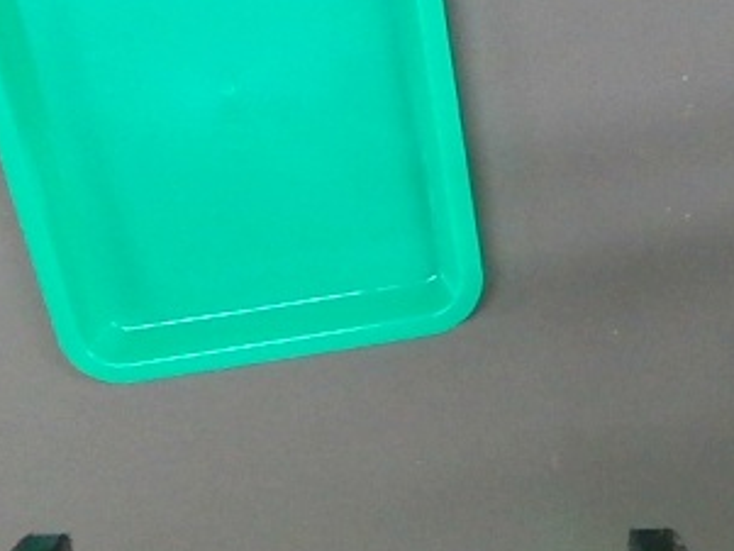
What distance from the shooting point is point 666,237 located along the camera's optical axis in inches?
23.18

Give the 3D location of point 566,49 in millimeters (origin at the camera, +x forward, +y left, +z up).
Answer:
(548, -118, 133)

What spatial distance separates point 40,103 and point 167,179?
0.278 ft

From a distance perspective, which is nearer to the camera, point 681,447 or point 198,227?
point 198,227

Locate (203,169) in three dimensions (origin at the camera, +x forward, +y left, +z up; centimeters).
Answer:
(57.9, 9.9, 6.5)

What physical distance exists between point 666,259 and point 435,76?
19.5 cm

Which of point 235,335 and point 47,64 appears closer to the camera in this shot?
point 47,64

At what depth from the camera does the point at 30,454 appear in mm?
654

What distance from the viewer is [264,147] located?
573 mm

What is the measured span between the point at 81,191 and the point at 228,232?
0.301ft

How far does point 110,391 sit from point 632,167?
1.203 ft

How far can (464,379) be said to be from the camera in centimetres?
62.7

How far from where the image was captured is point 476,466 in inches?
25.64

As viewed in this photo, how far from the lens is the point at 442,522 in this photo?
667 millimetres

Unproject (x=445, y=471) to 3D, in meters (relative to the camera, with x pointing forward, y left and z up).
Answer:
(0.653, -0.054, -0.134)

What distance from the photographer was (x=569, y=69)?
21.72 inches

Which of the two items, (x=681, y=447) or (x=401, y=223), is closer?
(x=401, y=223)

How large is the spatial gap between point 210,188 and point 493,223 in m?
0.176

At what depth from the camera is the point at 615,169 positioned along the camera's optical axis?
574 mm

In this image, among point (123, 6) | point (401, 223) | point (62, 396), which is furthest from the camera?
point (62, 396)

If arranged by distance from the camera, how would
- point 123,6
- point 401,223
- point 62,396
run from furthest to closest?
point 62,396 > point 401,223 > point 123,6

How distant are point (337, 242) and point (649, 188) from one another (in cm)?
19.7

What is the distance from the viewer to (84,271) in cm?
59.4
